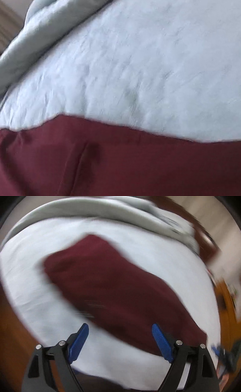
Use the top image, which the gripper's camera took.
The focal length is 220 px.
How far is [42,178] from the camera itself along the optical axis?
311mm

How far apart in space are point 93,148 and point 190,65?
0.19m

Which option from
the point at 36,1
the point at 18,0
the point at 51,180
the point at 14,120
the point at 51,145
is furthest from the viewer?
the point at 18,0

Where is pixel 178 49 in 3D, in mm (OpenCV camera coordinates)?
(101, -92, 376)

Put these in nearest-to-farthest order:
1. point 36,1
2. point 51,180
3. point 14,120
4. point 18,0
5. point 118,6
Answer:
point 51,180
point 14,120
point 118,6
point 36,1
point 18,0

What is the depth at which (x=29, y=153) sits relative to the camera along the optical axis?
1.224 feet

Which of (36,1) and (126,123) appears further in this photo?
(36,1)

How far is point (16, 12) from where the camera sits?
1.30 meters

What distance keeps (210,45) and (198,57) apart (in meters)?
0.04

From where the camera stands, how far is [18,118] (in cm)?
55.3

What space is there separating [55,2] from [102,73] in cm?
68.7

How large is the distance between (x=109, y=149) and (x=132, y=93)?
0.393 feet

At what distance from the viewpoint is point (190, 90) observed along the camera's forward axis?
296 millimetres

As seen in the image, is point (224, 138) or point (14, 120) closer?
point (224, 138)

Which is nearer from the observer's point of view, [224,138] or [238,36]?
[224,138]

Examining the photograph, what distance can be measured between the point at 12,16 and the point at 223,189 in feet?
5.02

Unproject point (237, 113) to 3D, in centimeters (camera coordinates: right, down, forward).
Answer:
(13.7, 1.3, 23.0)

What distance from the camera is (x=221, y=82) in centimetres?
27.5

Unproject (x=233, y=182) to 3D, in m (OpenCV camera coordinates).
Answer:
(0.099, 0.070, 0.159)

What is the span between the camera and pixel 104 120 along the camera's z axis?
352mm

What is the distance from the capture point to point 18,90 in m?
0.68

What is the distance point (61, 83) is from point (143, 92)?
0.27m

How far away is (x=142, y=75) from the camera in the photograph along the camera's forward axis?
1.242 feet
